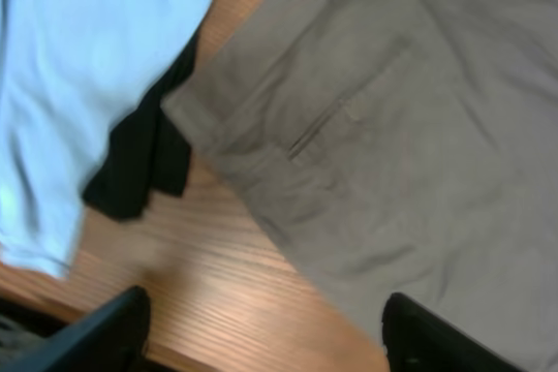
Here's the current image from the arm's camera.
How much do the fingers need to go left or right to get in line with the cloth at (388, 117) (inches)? 3.9 in right.
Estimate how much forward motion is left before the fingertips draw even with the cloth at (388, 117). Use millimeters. ~207 mm.
